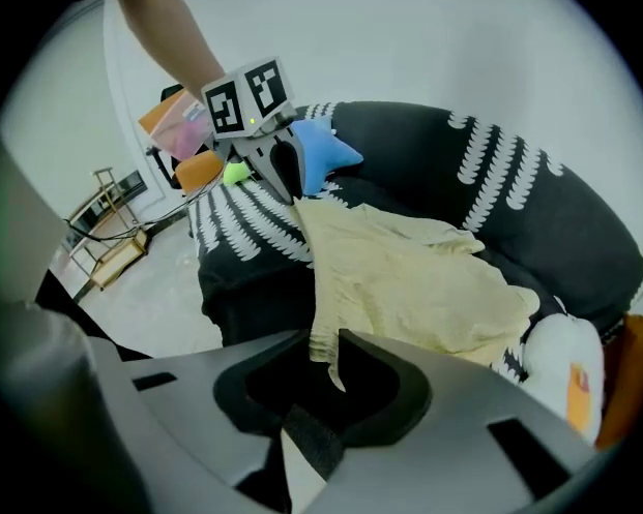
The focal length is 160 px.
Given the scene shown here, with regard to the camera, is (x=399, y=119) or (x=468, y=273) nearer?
(x=468, y=273)

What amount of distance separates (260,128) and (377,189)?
1.286 feet

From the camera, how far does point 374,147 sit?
0.420 metres

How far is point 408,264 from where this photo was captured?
221 millimetres

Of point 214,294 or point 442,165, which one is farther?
point 442,165

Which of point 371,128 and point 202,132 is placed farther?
point 202,132

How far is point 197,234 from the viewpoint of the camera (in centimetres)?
41.0

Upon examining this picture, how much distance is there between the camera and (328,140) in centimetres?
42.1

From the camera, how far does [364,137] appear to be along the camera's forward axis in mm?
429

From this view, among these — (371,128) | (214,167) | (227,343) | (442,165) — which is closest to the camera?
(227,343)

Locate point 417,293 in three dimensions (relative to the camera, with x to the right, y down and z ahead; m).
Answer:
(0.130, 0.049, 0.189)

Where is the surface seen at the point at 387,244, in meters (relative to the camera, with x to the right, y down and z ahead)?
(0.116, -0.022, 0.260)

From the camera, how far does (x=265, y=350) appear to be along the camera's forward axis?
2.89 inches

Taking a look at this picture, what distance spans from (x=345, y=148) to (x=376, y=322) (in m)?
0.511

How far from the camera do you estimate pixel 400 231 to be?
310 mm

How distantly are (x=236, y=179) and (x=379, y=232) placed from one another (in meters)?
0.576

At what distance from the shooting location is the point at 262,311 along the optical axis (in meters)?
0.223

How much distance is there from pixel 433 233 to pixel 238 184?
688 millimetres

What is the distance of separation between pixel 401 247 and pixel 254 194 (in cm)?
46.3

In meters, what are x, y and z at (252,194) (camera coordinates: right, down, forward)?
(-0.231, -0.206, 0.476)

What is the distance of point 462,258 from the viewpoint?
0.244 meters

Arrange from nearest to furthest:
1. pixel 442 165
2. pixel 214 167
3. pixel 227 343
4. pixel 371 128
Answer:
pixel 227 343 → pixel 442 165 → pixel 371 128 → pixel 214 167

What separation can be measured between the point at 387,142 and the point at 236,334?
1.940ft
